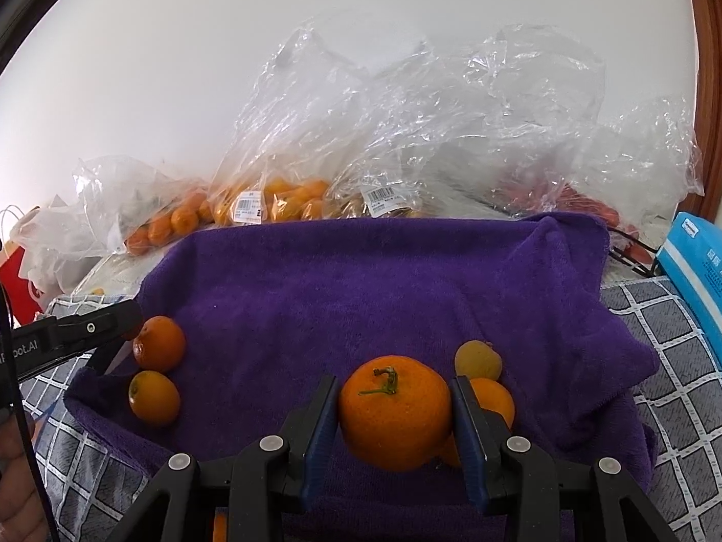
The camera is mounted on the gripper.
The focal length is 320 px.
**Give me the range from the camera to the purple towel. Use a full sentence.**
The camera sees the purple towel at a depth of 0.22 m.

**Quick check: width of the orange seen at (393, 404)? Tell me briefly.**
For the orange seen at (393, 404), the width is 0.04 m.

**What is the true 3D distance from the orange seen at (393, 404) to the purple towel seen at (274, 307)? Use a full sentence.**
Measured point to point, the orange seen at (393, 404) and the purple towel seen at (274, 307) are 0.15 m apart.

